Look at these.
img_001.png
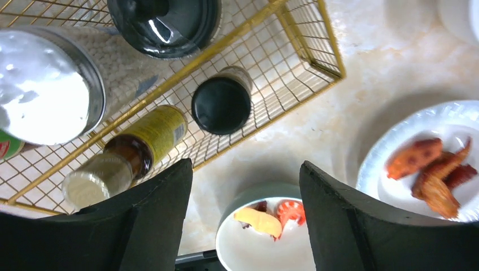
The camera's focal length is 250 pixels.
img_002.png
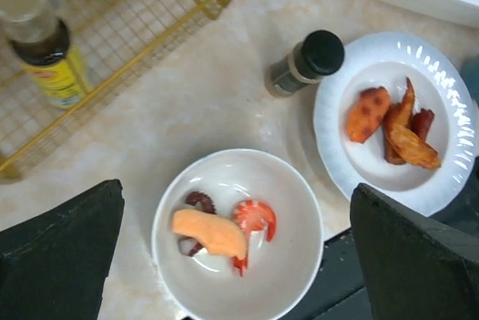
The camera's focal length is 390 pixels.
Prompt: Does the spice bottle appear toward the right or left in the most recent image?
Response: right

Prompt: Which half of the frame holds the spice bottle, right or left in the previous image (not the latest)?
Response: left

